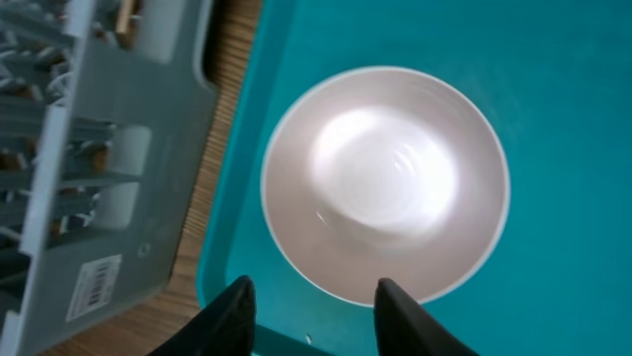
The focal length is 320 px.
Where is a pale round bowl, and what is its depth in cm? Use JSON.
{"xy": [385, 173], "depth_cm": 20.6}
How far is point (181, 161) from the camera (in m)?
0.210
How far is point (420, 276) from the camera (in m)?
0.180
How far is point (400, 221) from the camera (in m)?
0.204
